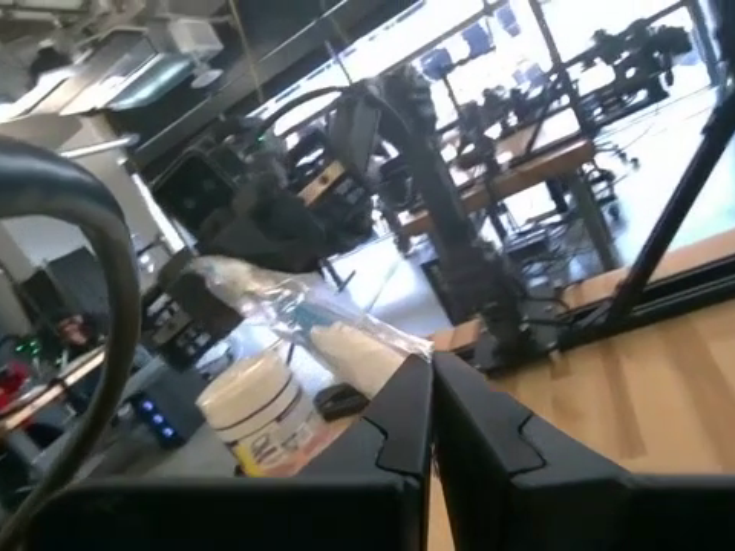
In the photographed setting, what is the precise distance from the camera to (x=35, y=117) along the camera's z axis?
4.842 meters

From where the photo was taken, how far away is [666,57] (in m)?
1.656

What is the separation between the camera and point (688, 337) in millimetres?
554

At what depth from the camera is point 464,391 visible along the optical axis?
8.3 centimetres

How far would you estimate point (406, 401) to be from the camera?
0.260 feet

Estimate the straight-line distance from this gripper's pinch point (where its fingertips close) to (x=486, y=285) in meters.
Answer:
0.566

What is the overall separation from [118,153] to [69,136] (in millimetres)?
463

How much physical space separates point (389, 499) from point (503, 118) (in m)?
3.070

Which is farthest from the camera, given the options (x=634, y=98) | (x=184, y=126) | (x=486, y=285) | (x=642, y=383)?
(x=184, y=126)

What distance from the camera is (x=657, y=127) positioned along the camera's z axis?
13.106ft

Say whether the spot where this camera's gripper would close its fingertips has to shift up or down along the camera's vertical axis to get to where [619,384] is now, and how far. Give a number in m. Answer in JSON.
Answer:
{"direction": "down", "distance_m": 0.104}

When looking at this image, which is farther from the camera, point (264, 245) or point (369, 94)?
point (369, 94)

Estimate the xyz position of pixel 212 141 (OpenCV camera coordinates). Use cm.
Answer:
(-11.0, -9.5, 35.6)

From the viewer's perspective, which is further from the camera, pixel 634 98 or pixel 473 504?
pixel 634 98

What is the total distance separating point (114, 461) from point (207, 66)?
145.15 inches

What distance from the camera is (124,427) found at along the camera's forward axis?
3.950 meters

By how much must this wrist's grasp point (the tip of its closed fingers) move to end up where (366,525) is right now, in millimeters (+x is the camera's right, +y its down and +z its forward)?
(-15, -2, -73)

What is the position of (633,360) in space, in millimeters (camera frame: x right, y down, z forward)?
(315, 101, 571)

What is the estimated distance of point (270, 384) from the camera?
554 millimetres

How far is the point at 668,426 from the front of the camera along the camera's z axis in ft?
1.509

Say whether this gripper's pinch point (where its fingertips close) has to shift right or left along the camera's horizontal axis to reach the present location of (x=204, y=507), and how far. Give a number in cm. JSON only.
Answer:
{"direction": "left", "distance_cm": 2.7}

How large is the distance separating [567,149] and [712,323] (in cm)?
140.0

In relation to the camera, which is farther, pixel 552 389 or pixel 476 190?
pixel 476 190

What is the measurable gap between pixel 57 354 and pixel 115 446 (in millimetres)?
863

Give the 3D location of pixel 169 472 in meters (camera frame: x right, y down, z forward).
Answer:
(-1.331, 1.325, 3.363)

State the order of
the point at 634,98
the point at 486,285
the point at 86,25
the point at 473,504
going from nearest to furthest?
1. the point at 473,504
2. the point at 486,285
3. the point at 634,98
4. the point at 86,25

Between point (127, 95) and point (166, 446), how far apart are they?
3.511 meters
